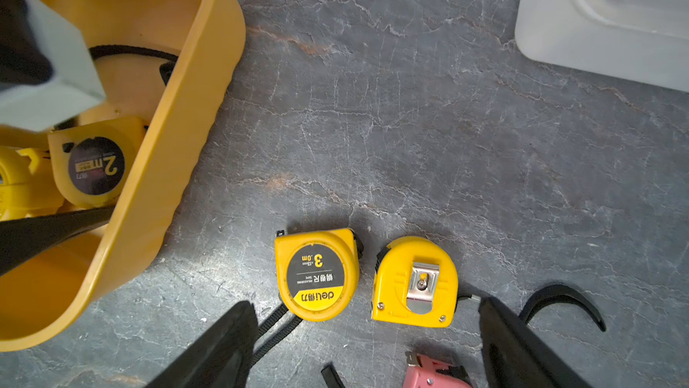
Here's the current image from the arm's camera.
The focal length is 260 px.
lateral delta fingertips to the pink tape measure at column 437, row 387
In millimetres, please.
right 50 millimetres
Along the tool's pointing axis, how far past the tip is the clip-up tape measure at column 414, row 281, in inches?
2.6 inches
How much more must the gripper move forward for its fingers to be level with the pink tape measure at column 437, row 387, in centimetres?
3.9 centimetres
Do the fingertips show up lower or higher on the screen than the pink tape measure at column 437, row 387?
higher
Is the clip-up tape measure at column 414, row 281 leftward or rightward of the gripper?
right
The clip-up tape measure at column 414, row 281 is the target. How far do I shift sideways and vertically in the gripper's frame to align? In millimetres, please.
right 33 millimetres, down 53 millimetres
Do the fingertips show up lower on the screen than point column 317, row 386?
no
